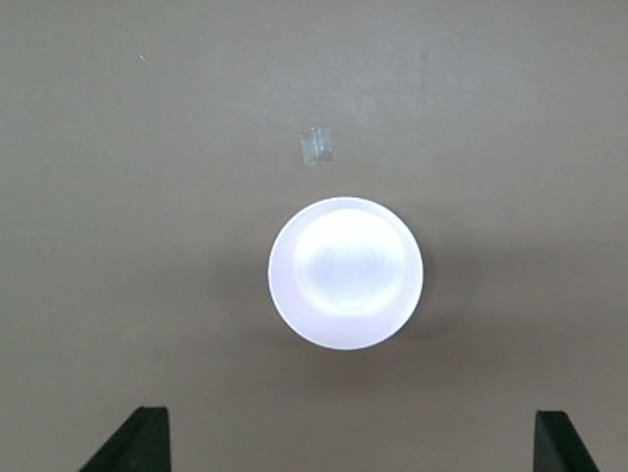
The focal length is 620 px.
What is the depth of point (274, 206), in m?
0.52
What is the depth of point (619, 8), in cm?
51.5
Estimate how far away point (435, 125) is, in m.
0.52
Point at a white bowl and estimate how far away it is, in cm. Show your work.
Pixel: (345, 262)
Edges: (268, 273), (421, 273)
Size in pixels = 421 − 268 = 153 px
Physical size ≈ 12.1 cm
Distance from the camera = focal length × physical size / size in pixels = 620 × 12.1 / 153 = 49.0 cm
